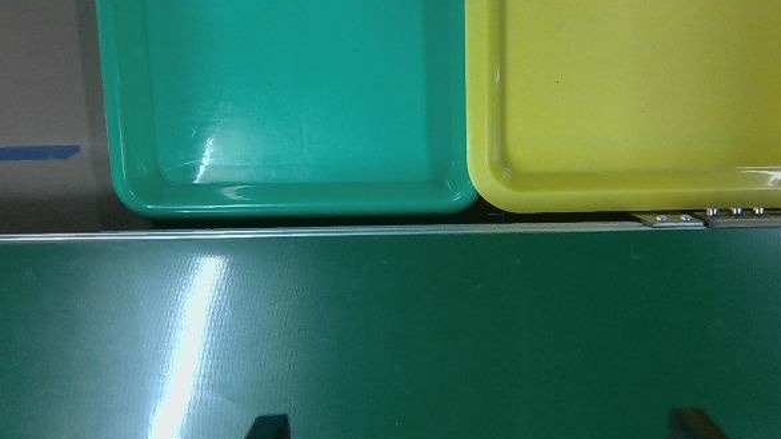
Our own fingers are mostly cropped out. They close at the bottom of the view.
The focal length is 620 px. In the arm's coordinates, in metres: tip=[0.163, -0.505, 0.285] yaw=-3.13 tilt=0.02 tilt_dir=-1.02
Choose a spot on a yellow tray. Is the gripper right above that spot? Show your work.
Yellow tray: pixel (661, 24)
Spot straight below the gripper: (454, 263)
Offset right in the picture ≈ 0.146 m
Offset up in the picture ≈ 0.150 m
Picture right, in the arm's axes = (cos(yaw), sin(yaw)) = (cos(-3.13), sin(-3.13)) = (-1.000, -0.012)
Picture up, in the arm's axes = (-sin(yaw), cos(yaw)) = (0.012, -1.000)
Move = offset right × picture right + offset up × picture up = 0.146 × (-1.000, -0.012) + 0.150 × (0.012, -1.000) = (-0.144, -0.152) m
New position = tip + move = (0.163, -0.505) + (-0.144, -0.152) = (0.019, -0.657) m
Distance to move = √((-0.144)² + (-0.152)²) = 0.209 m
Lined up (within 0.02 m)? 0.209 ≥ 0.02, so no
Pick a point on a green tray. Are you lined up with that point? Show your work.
Green tray: pixel (283, 20)
Spot straight below the gripper: (454, 263)
Offset right in the picture ≈ -0.112 m
Offset up in the picture ≈ 0.160 m
Picture right, in the arm's axes = (cos(yaw), sin(yaw)) = (cos(-3.13), sin(-3.13)) = (-1.000, -0.012)
Picture up, in the arm's axes = (-sin(yaw), cos(yaw)) = (0.012, -1.000)
Move = offset right × picture right + offset up × picture up = -0.112 × (-1.000, -0.012) + 0.160 × (0.012, -1.000) = (0.114, -0.159) m
New position = tip + move = (0.163, -0.505) + (0.114, -0.159) = (0.277, -0.664) m
Distance to move = √(0.114² + (-0.159)²) = 0.196 m
Lined up (within 0.02 m)? 0.196 ≥ 0.02, so no
